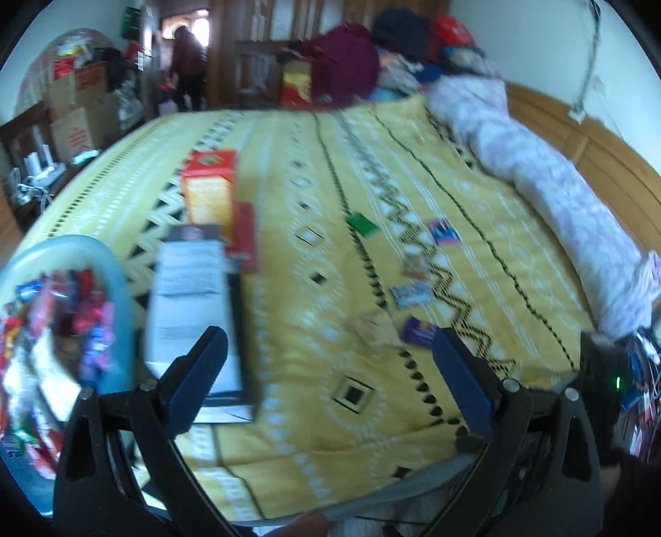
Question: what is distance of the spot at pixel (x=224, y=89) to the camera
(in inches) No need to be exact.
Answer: 61 inches

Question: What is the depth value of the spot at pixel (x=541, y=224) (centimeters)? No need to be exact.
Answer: 56 centimeters

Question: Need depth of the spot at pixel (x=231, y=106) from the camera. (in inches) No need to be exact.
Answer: 65 inches

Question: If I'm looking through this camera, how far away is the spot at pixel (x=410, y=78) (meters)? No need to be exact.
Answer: 1.26 meters

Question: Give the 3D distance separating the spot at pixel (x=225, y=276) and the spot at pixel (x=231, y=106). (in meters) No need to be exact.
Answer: 2.05 meters

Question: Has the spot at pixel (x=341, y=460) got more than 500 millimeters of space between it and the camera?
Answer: no

